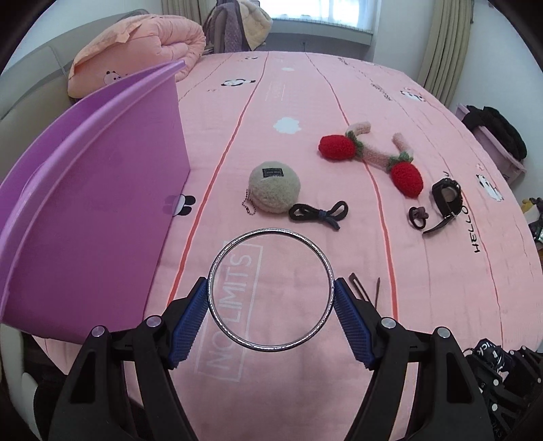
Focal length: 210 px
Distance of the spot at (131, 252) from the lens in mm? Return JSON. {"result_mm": 163}
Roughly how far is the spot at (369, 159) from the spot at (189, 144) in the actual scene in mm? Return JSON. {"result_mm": 342}
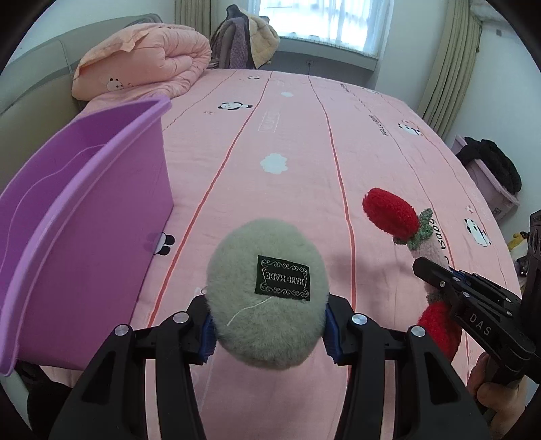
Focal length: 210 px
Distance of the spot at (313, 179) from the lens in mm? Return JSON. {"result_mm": 396}
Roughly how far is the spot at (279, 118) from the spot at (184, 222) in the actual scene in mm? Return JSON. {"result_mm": 457}
